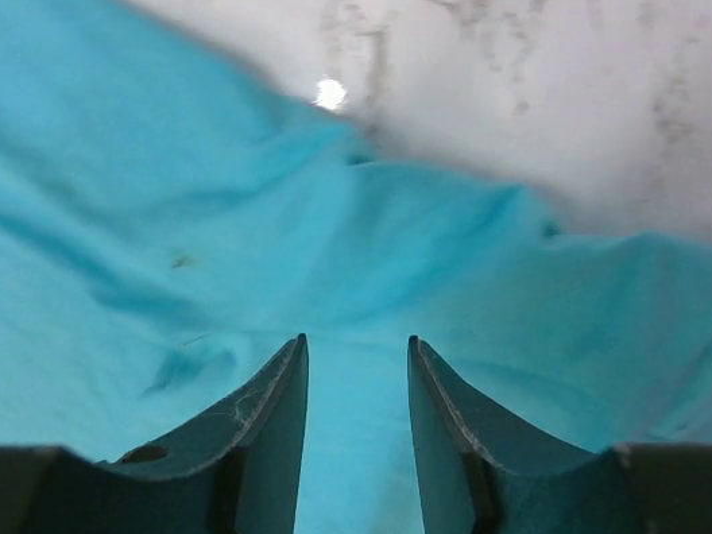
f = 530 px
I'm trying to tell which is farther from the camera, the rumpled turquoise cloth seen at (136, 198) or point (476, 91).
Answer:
The rumpled turquoise cloth seen at (136, 198) is more distant.
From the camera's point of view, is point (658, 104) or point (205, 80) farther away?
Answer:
Point (205, 80) is more distant.
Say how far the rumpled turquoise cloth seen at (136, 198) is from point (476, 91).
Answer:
Approximately 0.15 m.
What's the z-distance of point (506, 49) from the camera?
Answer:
Close to 0.17 m.
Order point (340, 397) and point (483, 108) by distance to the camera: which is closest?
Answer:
Closer: point (483, 108)
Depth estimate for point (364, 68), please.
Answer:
I'd say 0.19 m.
